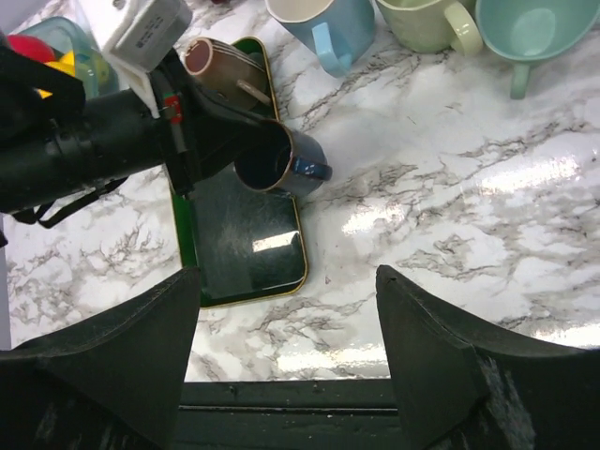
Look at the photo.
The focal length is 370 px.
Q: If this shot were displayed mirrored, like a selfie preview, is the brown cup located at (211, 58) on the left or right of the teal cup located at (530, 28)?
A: right
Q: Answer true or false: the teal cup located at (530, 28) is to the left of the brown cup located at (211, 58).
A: false
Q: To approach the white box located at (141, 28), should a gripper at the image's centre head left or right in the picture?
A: left
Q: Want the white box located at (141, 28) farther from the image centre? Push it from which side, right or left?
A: right
